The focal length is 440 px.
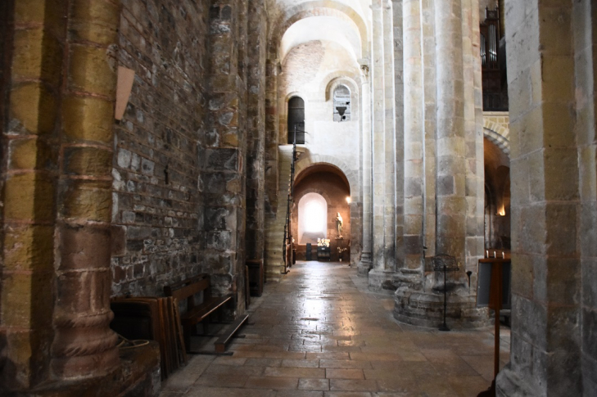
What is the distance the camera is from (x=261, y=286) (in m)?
9.86

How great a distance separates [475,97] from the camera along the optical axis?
25.1 feet

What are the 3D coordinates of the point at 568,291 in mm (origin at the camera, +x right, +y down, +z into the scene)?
(1696, 586, 2772)

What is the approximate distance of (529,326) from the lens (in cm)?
293

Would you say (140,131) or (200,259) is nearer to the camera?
(140,131)

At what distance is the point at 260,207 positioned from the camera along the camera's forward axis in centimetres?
1083

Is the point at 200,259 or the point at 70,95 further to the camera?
the point at 200,259

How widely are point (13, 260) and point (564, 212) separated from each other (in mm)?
3398

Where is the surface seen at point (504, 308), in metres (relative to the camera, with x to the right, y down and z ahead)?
(1.71, 0.91, 3.65)

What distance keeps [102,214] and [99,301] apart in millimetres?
585

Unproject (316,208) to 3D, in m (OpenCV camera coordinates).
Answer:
(1.01, 0.55, 24.73)

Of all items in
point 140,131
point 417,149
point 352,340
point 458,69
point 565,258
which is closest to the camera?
point 565,258

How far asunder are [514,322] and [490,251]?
575 cm

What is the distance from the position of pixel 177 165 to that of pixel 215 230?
1490mm

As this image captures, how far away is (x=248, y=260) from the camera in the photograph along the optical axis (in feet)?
32.5

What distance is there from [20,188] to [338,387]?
3054mm

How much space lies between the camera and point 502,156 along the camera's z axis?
61.0ft

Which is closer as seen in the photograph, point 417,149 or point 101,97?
point 101,97

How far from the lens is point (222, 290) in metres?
7.01

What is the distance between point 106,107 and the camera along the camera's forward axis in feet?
10.0

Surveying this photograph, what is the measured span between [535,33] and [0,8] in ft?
11.3

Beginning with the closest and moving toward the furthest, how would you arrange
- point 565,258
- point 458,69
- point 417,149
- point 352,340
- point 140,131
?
point 565,258 < point 140,131 < point 352,340 < point 458,69 < point 417,149

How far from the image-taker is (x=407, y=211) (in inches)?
327
